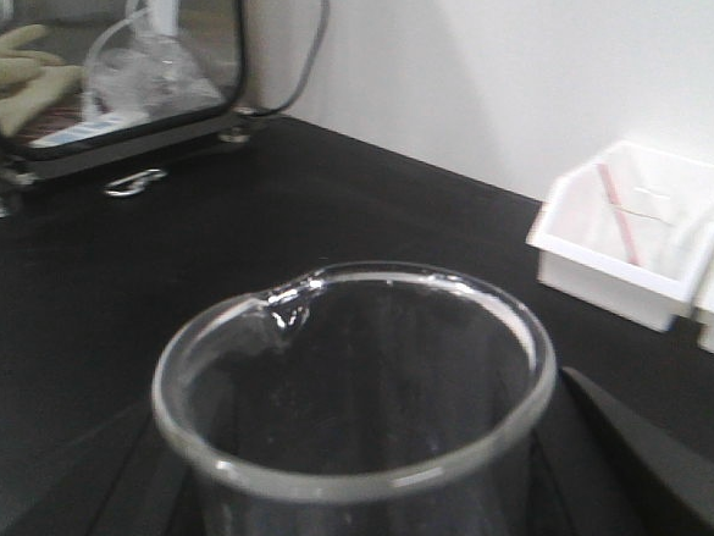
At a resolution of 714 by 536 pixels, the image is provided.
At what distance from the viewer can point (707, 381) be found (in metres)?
0.535

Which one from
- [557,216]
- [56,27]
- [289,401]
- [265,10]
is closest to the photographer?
[289,401]

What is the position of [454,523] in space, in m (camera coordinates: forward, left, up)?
(0.082, -0.013, -0.034)

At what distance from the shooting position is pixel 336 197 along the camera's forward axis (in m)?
0.831

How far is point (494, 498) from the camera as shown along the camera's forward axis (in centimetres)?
8.5

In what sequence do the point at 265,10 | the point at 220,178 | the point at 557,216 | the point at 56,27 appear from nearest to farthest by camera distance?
the point at 557,216 < the point at 56,27 < the point at 220,178 < the point at 265,10

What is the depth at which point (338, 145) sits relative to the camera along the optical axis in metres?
0.996

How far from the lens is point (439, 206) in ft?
2.683

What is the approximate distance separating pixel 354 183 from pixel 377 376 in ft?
2.483

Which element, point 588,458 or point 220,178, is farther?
point 220,178

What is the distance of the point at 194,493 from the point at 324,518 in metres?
0.021

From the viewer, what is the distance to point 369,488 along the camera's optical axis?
0.076 m

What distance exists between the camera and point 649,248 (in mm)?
636

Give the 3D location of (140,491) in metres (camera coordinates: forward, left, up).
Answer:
(0.082, 0.029, -0.030)

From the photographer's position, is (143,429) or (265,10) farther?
(265,10)

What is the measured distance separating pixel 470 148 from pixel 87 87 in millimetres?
545

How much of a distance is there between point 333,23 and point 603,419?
0.989 metres

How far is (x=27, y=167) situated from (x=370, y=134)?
20.46 inches

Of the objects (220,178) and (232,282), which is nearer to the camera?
(232,282)

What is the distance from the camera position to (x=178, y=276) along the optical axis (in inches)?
25.54

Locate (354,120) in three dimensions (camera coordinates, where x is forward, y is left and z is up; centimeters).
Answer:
(102.7, 0.4, 25.3)

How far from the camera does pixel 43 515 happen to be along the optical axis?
7.7 cm

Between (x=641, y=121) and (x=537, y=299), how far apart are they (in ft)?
0.932
